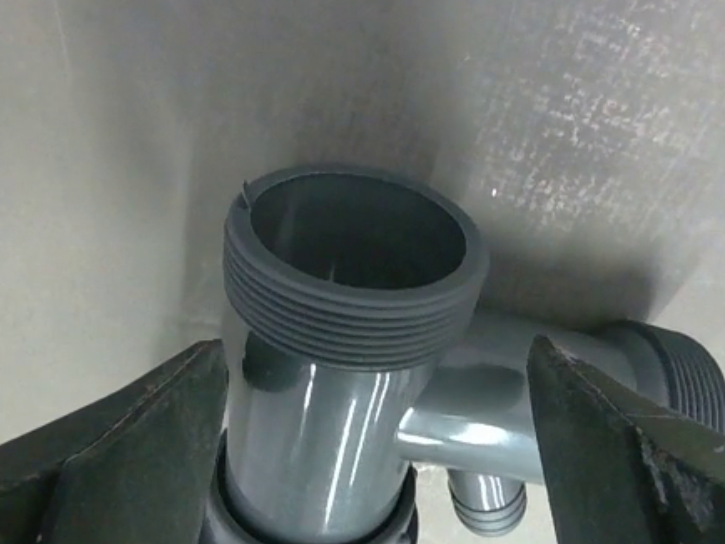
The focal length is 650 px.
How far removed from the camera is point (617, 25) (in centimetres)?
14.3

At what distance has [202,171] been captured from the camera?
16.6 cm

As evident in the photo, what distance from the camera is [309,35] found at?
0.145 metres

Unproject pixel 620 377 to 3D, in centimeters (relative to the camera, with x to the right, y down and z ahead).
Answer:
(6.6, 2.7, 16.4)

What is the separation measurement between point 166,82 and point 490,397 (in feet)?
0.351

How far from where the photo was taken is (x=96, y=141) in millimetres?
162

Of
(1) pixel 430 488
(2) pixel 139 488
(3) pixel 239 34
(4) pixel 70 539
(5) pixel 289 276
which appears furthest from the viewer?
(1) pixel 430 488

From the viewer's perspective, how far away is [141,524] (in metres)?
0.098

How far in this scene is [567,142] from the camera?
0.162m

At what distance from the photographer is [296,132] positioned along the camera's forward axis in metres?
0.160

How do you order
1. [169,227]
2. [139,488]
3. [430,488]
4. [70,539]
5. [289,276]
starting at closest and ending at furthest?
[70,539], [139,488], [289,276], [169,227], [430,488]

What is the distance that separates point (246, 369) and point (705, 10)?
13.0 centimetres

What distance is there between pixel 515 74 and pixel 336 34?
0.042 meters

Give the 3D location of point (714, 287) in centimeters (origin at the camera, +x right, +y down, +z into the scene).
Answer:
(10.4, 0.5, 19.1)

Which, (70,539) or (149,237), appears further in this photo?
(149,237)

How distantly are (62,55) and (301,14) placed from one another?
0.056 meters

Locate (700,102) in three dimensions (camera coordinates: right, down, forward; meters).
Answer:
(0.081, -0.041, 0.155)

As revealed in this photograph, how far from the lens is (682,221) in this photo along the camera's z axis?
0.176 meters

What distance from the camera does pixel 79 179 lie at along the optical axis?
168mm

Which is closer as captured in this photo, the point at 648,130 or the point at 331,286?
the point at 331,286

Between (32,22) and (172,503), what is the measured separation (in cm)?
10.8

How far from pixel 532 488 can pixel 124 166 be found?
0.625ft

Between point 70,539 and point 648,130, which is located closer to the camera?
point 70,539
